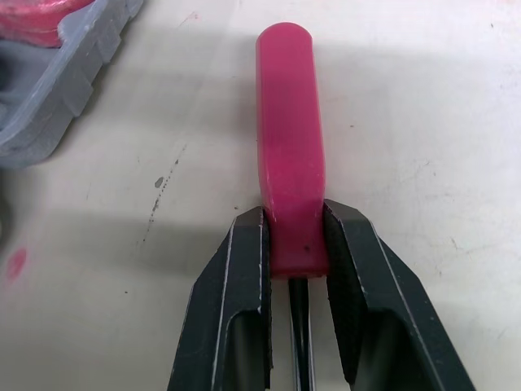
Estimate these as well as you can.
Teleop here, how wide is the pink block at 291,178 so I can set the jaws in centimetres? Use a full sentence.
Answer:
The estimated width of the pink block at 291,178 is 1.9 centimetres.
